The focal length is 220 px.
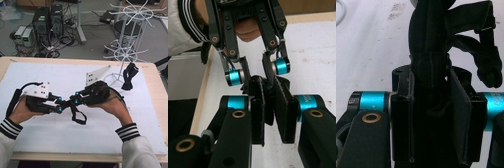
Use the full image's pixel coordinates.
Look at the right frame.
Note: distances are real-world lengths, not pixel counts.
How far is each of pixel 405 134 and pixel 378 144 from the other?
0.024 meters

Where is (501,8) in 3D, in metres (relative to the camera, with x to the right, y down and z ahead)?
(0.145, -0.135, 0.388)

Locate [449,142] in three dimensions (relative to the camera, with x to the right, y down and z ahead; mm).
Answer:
(12, 24, 90)

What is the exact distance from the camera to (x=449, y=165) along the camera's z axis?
0.093 m

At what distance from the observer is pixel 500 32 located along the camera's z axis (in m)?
0.349

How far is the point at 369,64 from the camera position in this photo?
31.3 cm

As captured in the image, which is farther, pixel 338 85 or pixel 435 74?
pixel 338 85

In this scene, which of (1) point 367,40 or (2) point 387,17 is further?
(2) point 387,17

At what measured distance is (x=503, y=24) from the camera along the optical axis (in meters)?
0.362

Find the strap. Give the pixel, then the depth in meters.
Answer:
[436, 54], 0.085 meters

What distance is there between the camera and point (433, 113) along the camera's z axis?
87 mm

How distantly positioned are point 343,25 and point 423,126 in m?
0.336

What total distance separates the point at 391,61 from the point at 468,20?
0.741ft

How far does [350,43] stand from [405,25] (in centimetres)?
9.6

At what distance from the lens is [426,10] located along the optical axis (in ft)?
0.271

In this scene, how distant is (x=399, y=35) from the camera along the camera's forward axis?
350mm

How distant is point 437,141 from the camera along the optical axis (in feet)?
0.295

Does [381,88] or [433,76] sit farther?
[381,88]
